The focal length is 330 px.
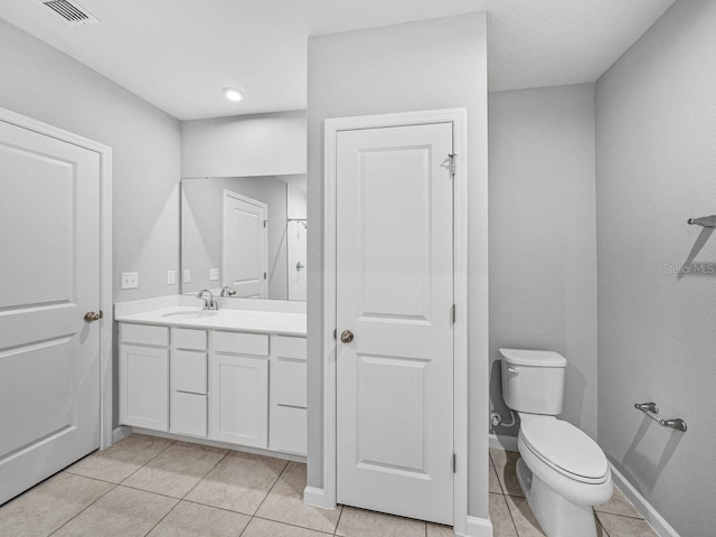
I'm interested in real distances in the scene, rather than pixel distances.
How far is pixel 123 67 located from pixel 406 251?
7.17ft

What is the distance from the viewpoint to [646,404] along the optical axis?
1657 mm

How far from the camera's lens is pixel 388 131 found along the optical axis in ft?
5.32

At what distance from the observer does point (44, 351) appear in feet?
6.33

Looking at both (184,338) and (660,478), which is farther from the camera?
(184,338)

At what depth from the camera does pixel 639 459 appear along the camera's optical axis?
1771 mm

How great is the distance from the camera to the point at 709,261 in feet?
4.50

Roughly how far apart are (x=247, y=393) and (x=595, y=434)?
231cm

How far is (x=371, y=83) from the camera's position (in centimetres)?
169

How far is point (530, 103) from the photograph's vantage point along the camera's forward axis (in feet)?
7.59

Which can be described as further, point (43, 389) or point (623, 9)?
point (43, 389)

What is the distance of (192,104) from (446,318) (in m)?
2.52

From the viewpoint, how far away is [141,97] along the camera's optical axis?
2.54 m

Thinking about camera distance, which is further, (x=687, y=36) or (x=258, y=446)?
(x=258, y=446)

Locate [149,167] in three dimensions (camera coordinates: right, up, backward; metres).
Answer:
(-1.63, 0.79, -2.62)

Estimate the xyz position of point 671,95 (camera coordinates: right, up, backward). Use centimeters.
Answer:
(147, 81, -156)

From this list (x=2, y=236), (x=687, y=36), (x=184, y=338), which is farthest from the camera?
(x=184, y=338)

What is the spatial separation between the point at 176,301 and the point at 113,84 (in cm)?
167

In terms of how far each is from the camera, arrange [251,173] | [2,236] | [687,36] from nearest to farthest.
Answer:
[687,36], [2,236], [251,173]

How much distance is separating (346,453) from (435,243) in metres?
1.15

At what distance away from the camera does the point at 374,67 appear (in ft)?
5.54

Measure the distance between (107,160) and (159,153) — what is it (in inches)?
19.7

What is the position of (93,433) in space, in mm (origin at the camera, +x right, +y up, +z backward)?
(-1743, -1087, -2203)
